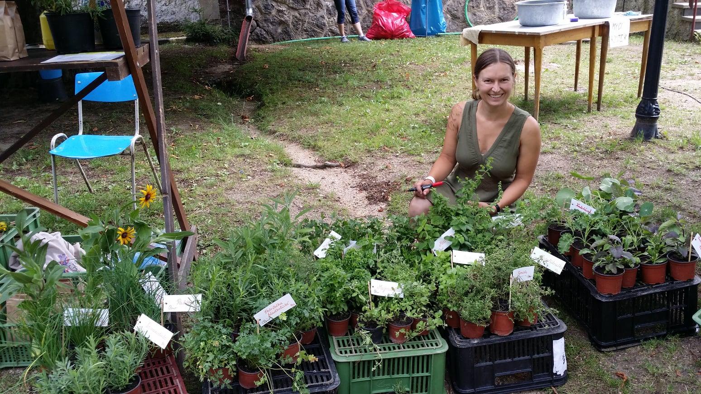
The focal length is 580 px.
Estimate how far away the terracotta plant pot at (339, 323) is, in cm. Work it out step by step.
Edge pixels: (338, 314), (338, 336)
Real size ≈ 8.9 cm
Size in pixels = 336 - 314 = 22 px
Distance from the camera = focal length · real size / size in pixels = 580 · 8.9 / 22 = 234.6 cm
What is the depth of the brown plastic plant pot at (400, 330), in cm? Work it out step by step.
Edge pixels: (401, 314), (401, 343)
Real size ≈ 11.8 cm
Size in pixels = 343 - 314 = 29 px
Distance from the camera = focal length · real size / size in pixels = 580 · 11.8 / 29 = 236.0 cm
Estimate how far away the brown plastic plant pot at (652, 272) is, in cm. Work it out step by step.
Edge pixels: (641, 273), (665, 273)
Real size ≈ 11.1 cm
Size in pixels = 665 - 641 = 24 px
Distance from the camera = focal length · real size / size in pixels = 580 · 11.1 / 24 = 268.2 cm
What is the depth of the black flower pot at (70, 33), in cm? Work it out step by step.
Edge pixels: (51, 33), (94, 33)
Real size ≈ 20.3 cm
Size in pixels = 94 - 51 = 43 px
Distance from the camera = focal length · real size / size in pixels = 580 · 20.3 / 43 = 273.8 cm
